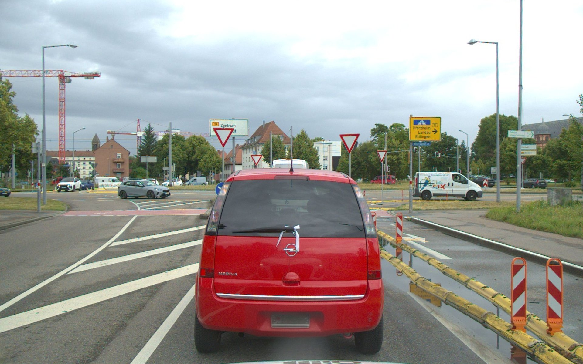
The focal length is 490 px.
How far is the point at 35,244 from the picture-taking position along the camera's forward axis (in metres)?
12.5

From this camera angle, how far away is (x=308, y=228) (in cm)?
396

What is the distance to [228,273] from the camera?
3.93 metres

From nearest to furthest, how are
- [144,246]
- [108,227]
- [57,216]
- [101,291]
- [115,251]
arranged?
[101,291] < [115,251] < [144,246] < [108,227] < [57,216]

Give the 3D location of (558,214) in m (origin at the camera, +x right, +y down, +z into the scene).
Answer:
(9.26, 1.20, 17.33)

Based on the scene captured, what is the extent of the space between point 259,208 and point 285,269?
1.71 feet

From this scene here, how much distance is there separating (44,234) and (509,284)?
13.5 m

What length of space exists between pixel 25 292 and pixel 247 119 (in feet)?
55.9

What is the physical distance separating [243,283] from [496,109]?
2987 cm

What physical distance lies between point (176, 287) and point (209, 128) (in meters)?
16.3

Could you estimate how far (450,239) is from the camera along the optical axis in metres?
13.4

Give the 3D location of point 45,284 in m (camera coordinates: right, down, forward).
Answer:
(-3.81, 1.53, 7.47)

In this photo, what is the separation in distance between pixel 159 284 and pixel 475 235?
9208mm

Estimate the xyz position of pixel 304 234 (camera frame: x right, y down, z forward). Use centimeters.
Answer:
(6, 43, 397)

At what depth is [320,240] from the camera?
12.7 ft

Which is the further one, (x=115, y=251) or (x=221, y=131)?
(x=221, y=131)

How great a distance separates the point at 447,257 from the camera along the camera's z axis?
10191mm

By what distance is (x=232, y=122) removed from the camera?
2313 centimetres

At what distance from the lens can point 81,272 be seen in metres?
8.26

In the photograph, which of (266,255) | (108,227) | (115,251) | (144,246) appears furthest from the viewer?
(108,227)

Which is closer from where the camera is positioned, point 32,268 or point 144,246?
point 32,268

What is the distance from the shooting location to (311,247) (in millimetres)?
3931
